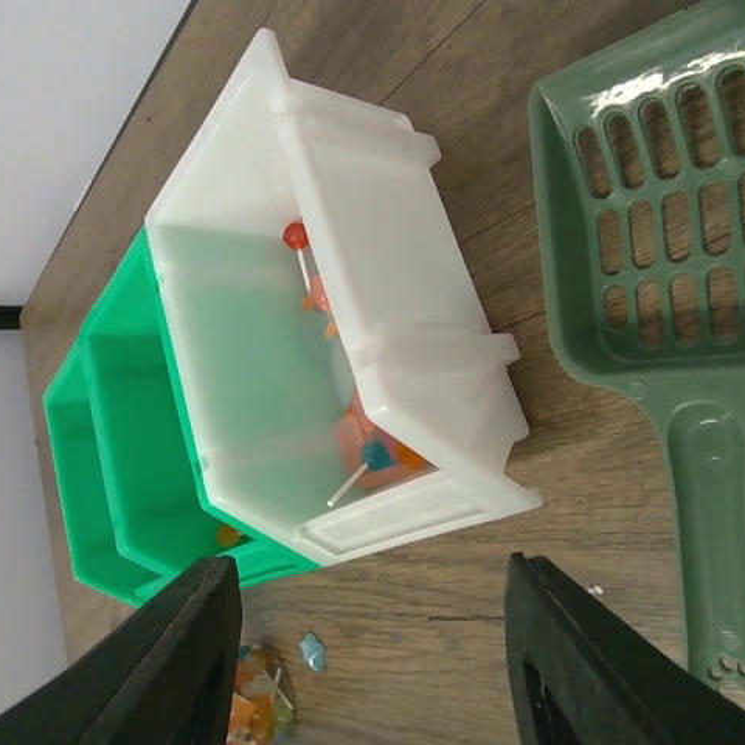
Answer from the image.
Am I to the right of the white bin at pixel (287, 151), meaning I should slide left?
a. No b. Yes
b
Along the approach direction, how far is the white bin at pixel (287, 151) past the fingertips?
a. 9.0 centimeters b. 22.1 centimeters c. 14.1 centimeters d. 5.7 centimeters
c
